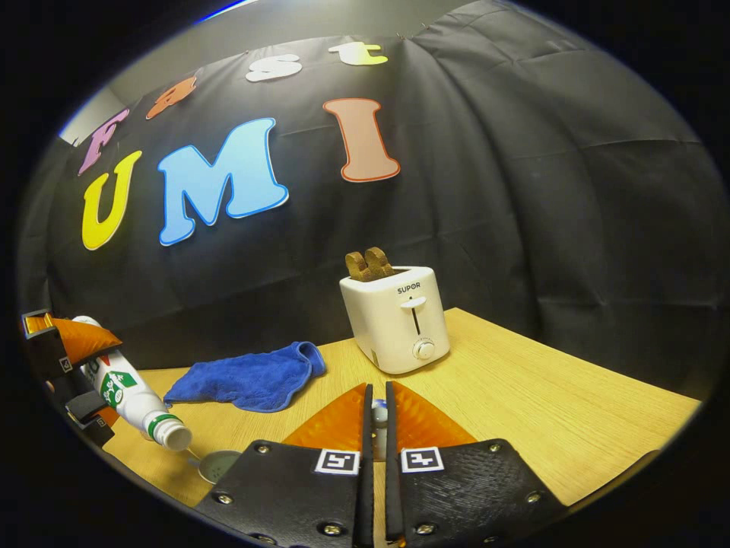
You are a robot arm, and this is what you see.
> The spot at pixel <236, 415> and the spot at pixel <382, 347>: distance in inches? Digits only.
10.2
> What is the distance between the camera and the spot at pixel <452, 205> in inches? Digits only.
23.2
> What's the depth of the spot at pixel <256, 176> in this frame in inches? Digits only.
19.3
